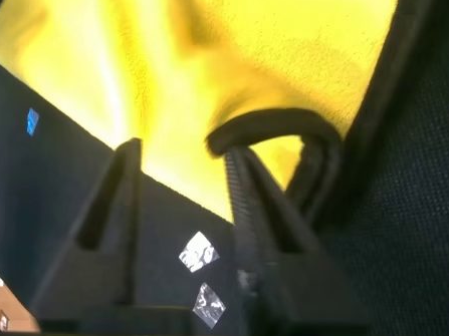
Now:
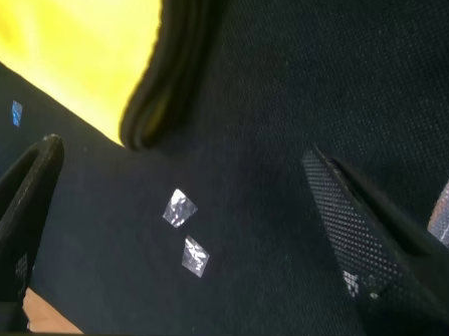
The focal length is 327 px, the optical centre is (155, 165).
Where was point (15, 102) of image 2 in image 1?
[32, 110]
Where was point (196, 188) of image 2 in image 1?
[221, 234]
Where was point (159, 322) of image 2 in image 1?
out of view
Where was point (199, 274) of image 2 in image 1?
[210, 325]
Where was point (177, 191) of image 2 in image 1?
[198, 233]
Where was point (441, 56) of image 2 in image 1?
out of view
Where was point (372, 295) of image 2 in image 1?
on the gripper
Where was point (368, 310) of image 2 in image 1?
on the gripper
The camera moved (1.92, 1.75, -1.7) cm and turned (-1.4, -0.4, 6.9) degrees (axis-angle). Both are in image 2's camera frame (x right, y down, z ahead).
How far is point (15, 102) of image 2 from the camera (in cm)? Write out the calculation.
Match in image 1: (32, 110)
Lens distortion: small
With the camera's turn undone = (32, 110) rotated by (1.4, 0.4, -6.9) degrees = (28, 117)
Parallax in y = 117 − 102 = 15 px
Pixels from centre = 117 − 165 = -48 px
Depth = (focal length × move down − pixels from centre × move ahead) / parallax = (327 × 1.75 − (-48) × (-1.7)) / 15 = (572.25 − 81.6) / 15 = 490.65 / 15 = 32.7 cm
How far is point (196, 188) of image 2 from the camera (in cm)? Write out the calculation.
Match in image 1: (221, 234)
Lens distortion: small
With the camera's turn undone = (221, 234) rotated by (1.4, 0.4, -6.9) degrees = (230, 217)
Parallax in x = 230 − 196 = 34 px
Pixels from centre = 230 − 155 = 75 px
Depth = (focal length × move right − pixels from centre × move ahead) / parallax = (327 × 1.92 − 75 × (-1.7)) / 34 = (627.84 − (-127.5)) / 34 = 755.34 / 34 = 22.2 cm
